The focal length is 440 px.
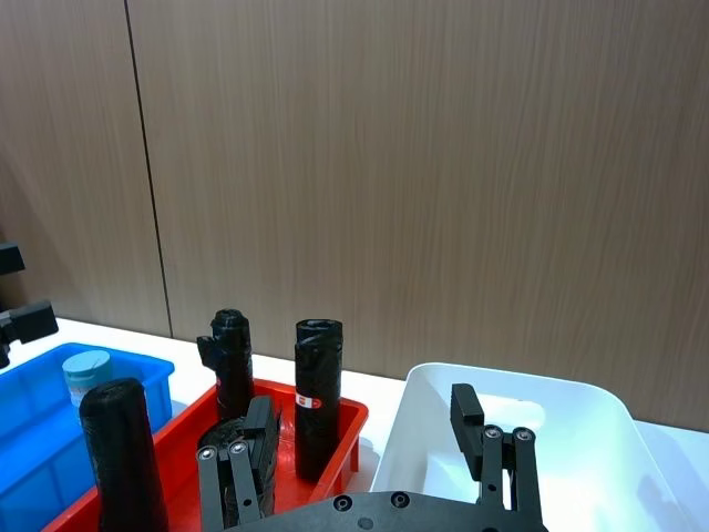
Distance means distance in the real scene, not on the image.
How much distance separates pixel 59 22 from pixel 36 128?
0.563ft

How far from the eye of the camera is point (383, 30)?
50.6 centimetres

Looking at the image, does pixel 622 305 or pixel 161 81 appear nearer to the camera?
pixel 622 305

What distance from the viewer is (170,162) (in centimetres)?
64.9

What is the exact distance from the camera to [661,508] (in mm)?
305

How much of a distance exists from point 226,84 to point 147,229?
269 millimetres

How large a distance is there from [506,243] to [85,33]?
2.153ft

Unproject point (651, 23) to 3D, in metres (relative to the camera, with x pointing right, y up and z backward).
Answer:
(0.298, 0.241, -0.430)

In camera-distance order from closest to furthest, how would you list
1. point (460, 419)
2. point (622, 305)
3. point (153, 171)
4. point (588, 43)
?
1. point (460, 419)
2. point (588, 43)
3. point (622, 305)
4. point (153, 171)

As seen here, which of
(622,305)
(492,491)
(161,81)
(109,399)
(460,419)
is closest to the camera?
(492,491)

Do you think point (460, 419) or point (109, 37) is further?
point (109, 37)

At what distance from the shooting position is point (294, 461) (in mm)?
472

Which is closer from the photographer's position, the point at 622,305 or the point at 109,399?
the point at 109,399

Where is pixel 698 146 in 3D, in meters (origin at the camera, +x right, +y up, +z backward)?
(0.359, 0.124, -0.448)

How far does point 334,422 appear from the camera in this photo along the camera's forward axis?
17.10 inches

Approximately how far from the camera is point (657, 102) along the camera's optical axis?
44.8 centimetres

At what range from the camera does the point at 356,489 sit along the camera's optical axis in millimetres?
442

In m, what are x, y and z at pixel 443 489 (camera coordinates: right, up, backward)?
(0.093, -0.226, -0.441)

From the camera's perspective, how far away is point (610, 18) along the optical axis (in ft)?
1.437

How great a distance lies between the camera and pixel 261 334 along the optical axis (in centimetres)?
69.1

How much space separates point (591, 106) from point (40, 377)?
2.360 ft

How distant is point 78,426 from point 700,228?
2.478 ft

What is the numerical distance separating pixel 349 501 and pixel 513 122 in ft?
1.571
